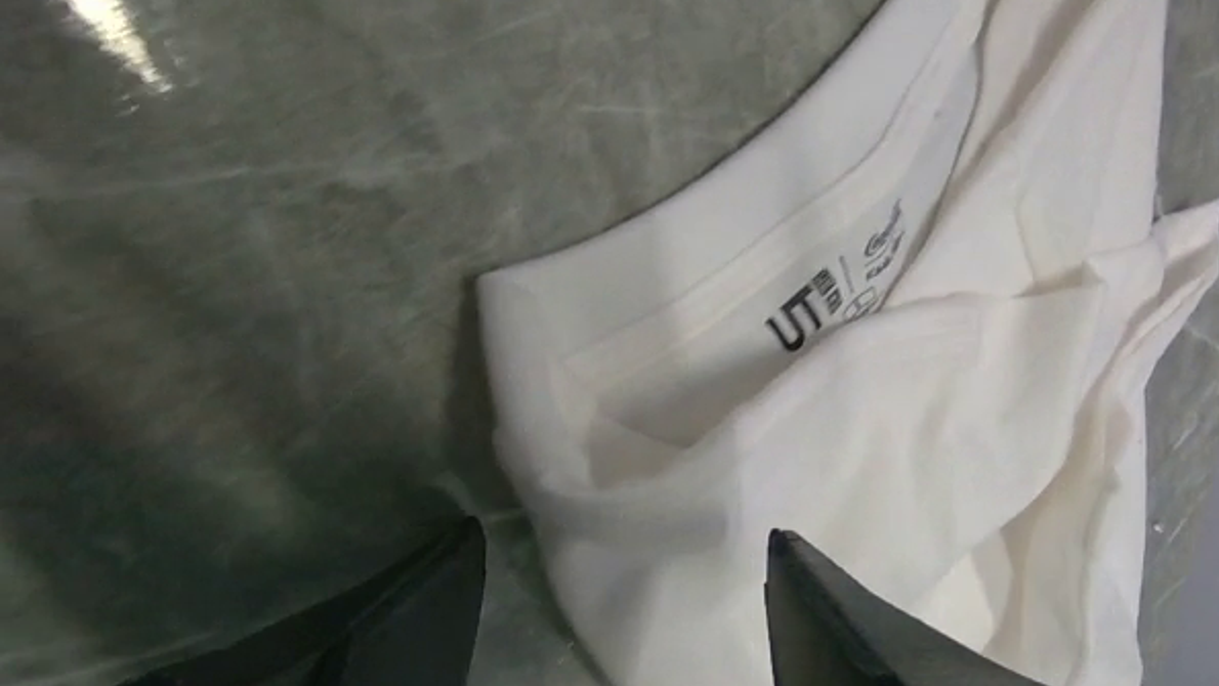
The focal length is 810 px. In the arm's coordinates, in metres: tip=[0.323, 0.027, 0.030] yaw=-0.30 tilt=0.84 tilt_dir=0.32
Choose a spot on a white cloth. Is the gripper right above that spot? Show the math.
White cloth: pixel (718, 373)
Going straight down, the gripper lands at: (591, 526)
Offset right in the picture ~ 0.042 m
Offset up in the picture ~ 0.019 m
Picture right, in the arm's axes = (cos(yaw), sin(yaw)) = (cos(-0.30), sin(-0.30)) = (0.955, -0.296)
Picture up, in the arm's axes = (-sin(yaw), cos(yaw)) = (0.296, 0.955)
Move = offset right * picture right + offset up * picture up = 0.042 * (0.955, -0.296) + 0.019 * (0.296, 0.955) = (0.046, 0.006) m
Goal = tip + move = (0.323, 0.027) + (0.046, 0.006) = (0.369, 0.033) m
Length of the move = sqrt(0.046**2 + 0.006**2) = 0.046 m
Lined up (within 0.02 m)? 0.046 >= 0.02, so no
